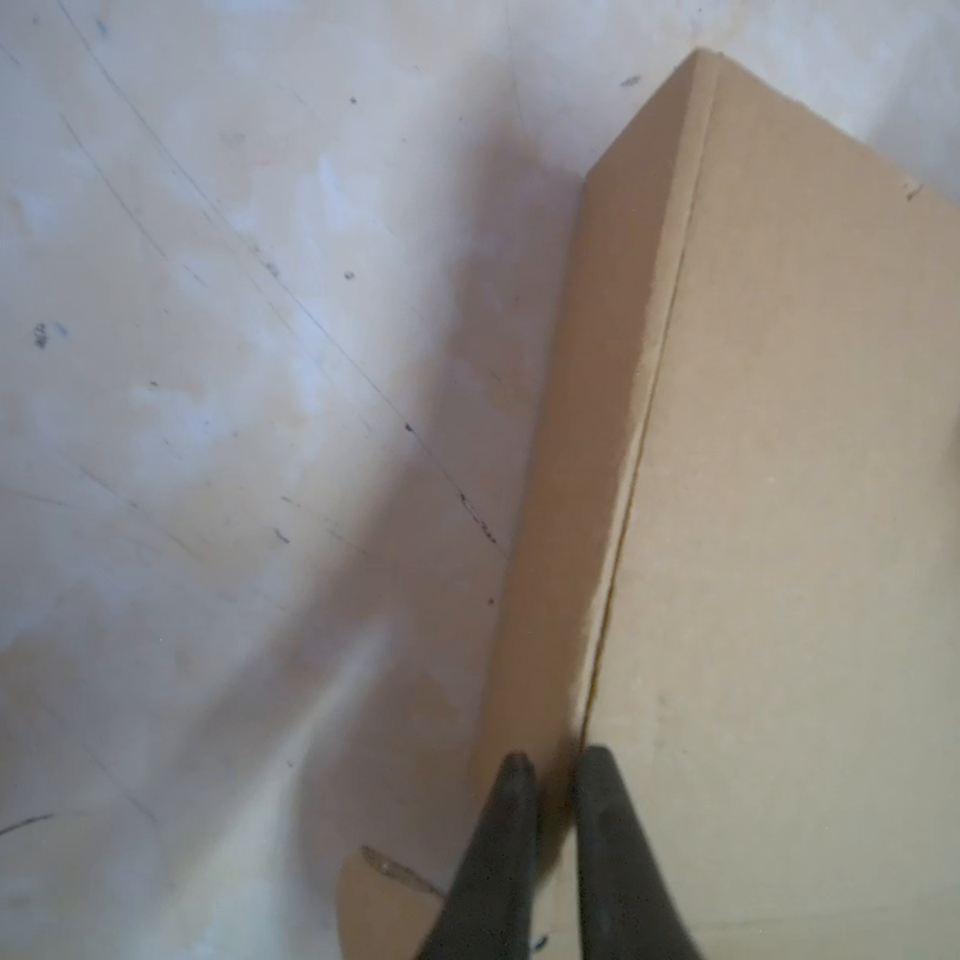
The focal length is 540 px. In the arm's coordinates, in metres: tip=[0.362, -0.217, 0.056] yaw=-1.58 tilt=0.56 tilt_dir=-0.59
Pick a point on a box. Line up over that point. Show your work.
Box: pixel (803, 568)
Going straight down, the gripper lands at: (551, 787)
Error right in the image ~ 0.054 m
Error up in the image ~ 0.032 m
Image right, in the arm's axes = (cos(yaw), sin(yaw)) = (cos(-1.58), sin(-1.58)) = (-0.009, -1.000)
Image up, in the arm's axes = (-sin(yaw), cos(yaw)) = (1.000, -0.009)
Move = error right * image right + error up * image up = 0.054 * (-0.009, -1.000) + 0.032 * (1.000, -0.009) = (0.032, -0.054) m
New position = tip + move = (0.362, -0.217) + (0.032, -0.054) = (0.394, -0.271) m
Length of the move = sqrt(0.032**2 + (-0.054)**2) = 0.063 m
Lined up to begin with (within 0.02 m)? 0.063 >= 0.02, so no
